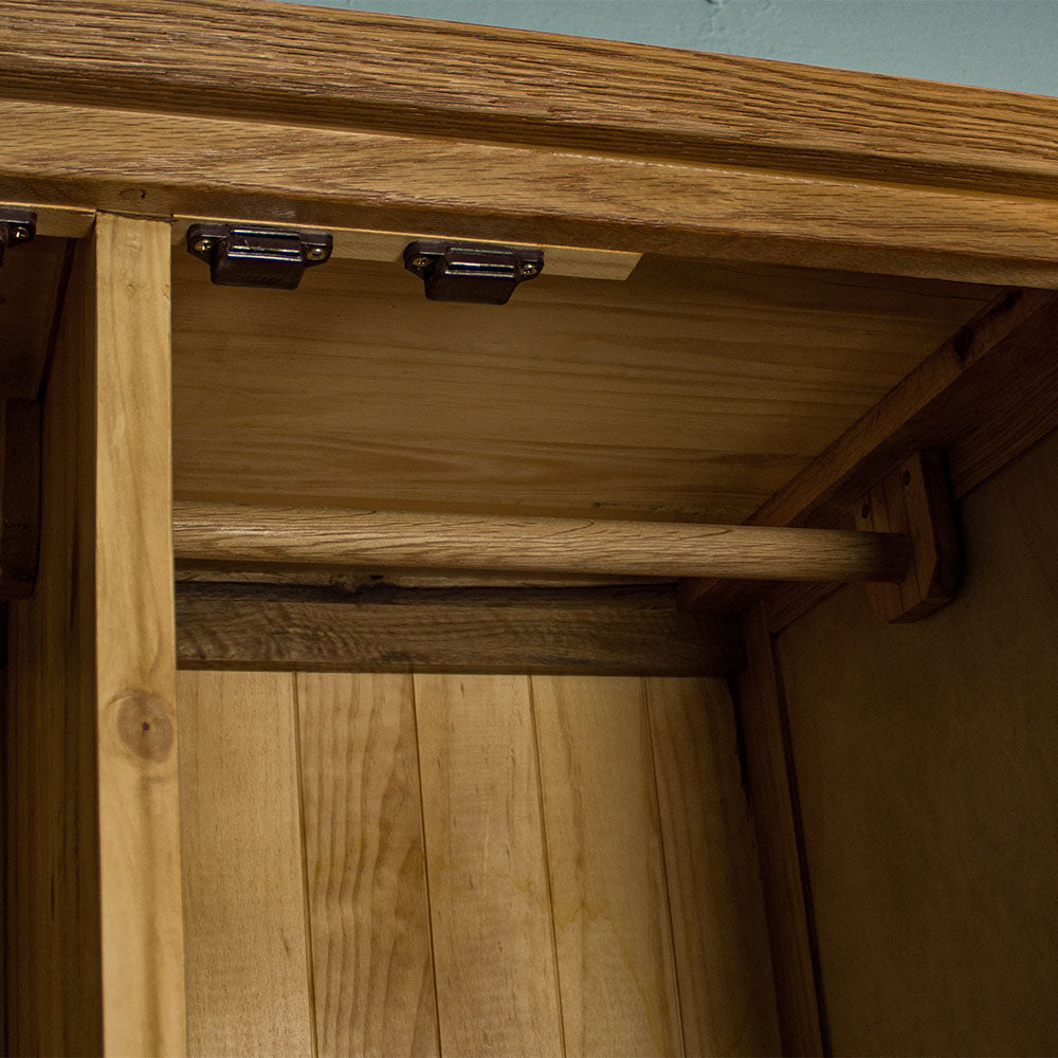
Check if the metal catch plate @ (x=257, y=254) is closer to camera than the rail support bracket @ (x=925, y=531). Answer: yes
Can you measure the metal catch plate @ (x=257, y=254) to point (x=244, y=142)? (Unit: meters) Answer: 0.042 m
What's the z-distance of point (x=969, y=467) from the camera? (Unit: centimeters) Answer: 106.9 cm
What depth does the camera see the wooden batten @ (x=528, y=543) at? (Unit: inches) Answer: 40.2 in
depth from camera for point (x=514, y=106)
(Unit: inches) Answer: 31.6 in
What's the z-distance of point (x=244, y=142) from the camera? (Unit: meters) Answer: 0.792 m
